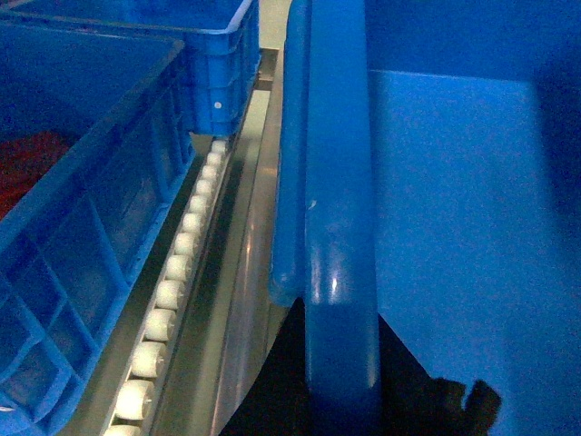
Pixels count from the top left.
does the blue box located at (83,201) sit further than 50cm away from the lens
No
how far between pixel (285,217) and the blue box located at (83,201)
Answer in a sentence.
That's roughly 23.6cm.
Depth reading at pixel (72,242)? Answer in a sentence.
The camera is 26.6cm from pixel (72,242).
